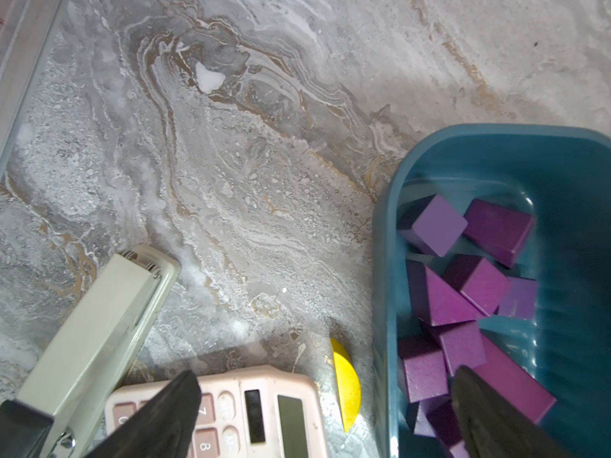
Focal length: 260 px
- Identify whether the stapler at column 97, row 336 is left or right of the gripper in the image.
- left
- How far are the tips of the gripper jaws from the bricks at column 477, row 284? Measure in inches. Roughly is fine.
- 5 in
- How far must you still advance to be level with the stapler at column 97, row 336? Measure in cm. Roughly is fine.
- 4 cm
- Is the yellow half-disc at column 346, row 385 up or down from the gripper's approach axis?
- down
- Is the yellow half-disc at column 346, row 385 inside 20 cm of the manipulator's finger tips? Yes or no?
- yes
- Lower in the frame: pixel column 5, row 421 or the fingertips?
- pixel column 5, row 421
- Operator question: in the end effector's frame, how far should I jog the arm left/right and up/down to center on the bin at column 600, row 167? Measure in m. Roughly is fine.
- 0.17 m right, then 0.05 m up
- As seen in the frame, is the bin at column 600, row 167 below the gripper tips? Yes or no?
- no
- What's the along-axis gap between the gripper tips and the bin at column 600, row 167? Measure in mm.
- 98 mm
